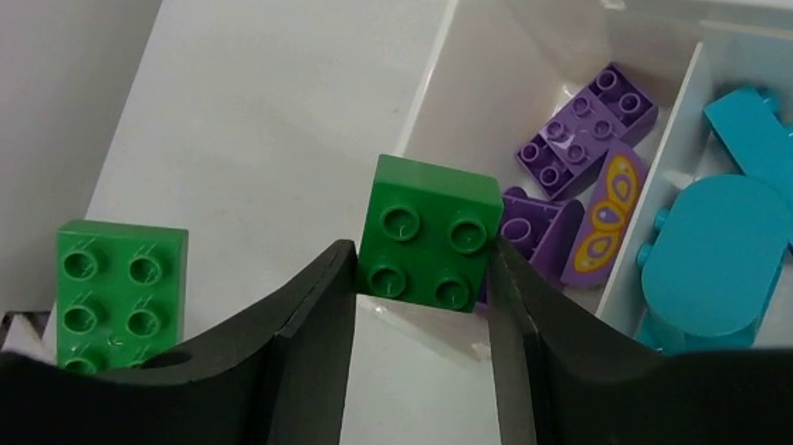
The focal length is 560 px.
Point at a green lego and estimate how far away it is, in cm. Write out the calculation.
Location: (431, 223)
Opposite edges: (415, 303), (444, 168)
Size in the image = √((444 − 415)² + (303 − 168)²) = 138 px
Actual size ≈ 3.5 cm
Distance = focal length × actual size ÷ size in the image = 560 × 3.5 ÷ 138 = 14.2 cm
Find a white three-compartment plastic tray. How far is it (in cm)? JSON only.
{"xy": [527, 37], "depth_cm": 25.2}
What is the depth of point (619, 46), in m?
0.231
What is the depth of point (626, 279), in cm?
19.8
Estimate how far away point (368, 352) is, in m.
0.326
